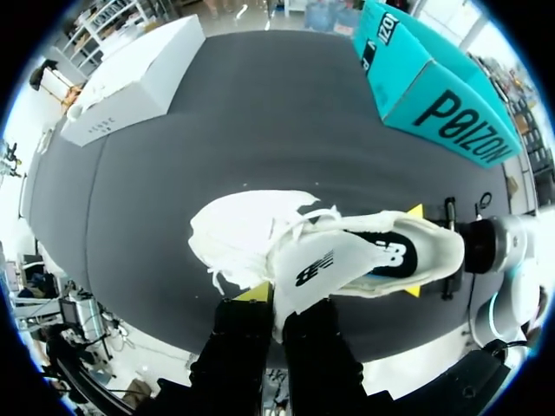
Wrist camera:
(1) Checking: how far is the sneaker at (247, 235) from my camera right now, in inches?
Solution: Approximately 6.6 inches.
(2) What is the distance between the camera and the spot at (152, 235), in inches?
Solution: Maybe 9.0 inches.
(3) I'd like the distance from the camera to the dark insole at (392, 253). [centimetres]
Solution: Roughly 18.3 centimetres.
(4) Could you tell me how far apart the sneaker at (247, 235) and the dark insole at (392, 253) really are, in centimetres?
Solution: Best guess: 16.7 centimetres.
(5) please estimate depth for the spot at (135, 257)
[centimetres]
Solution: I'd say 22.4 centimetres.
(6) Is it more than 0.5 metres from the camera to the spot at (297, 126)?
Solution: No
